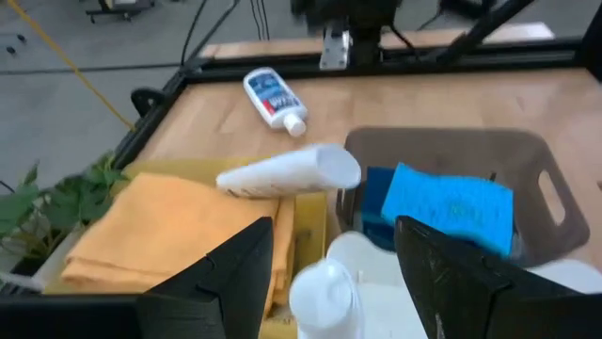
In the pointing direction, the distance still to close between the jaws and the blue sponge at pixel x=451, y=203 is 5.6 inches.
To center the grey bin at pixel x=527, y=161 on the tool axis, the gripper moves 8.5 inches to the right and 1.5 inches down.
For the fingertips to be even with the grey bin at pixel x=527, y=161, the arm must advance 7.7 inches.
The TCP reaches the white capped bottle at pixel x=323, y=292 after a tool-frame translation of 0.1 inches to the left, 1.2 inches down and 0.0 inches back.
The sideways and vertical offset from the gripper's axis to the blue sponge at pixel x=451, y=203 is 4.6 inches to the right and 2.4 inches down.
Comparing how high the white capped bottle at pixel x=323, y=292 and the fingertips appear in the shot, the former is lower.
